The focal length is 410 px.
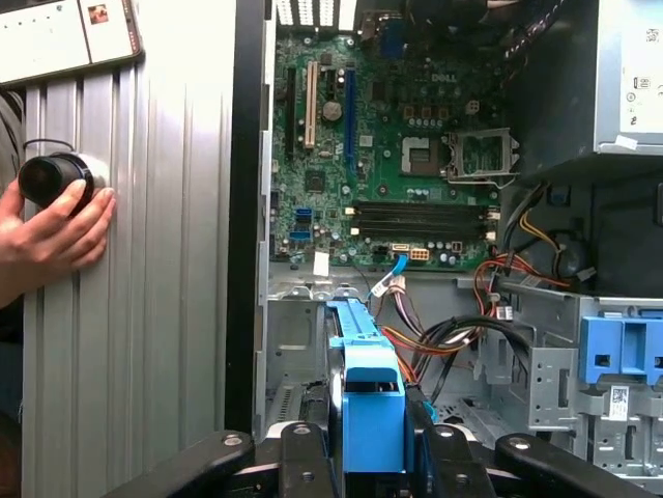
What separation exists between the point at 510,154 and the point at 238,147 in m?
0.28

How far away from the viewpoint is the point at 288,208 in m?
0.43

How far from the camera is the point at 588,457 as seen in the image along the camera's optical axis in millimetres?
298

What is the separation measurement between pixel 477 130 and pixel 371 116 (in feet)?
0.37

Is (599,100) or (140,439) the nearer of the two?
(599,100)

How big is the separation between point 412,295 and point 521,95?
0.755ft

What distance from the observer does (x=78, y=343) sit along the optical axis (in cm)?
44.6

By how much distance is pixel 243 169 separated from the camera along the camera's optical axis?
27.4cm

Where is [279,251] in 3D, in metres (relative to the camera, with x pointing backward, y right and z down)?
(-0.431, -0.055, -0.003)

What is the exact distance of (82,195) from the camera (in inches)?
16.43

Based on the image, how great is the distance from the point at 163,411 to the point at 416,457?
0.40m

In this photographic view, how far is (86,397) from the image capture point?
443 millimetres

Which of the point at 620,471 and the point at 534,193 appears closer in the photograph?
the point at 620,471

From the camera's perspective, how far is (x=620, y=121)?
29.3cm

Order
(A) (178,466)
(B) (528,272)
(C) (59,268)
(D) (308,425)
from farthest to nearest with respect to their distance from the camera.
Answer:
(C) (59,268)
(B) (528,272)
(D) (308,425)
(A) (178,466)

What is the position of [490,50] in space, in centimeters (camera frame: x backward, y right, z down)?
(-42.5, 16.6, -21.3)

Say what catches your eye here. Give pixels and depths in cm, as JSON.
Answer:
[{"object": "motherboard", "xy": [394, 156], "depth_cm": 43.2}]

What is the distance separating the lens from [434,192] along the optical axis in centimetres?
43.3
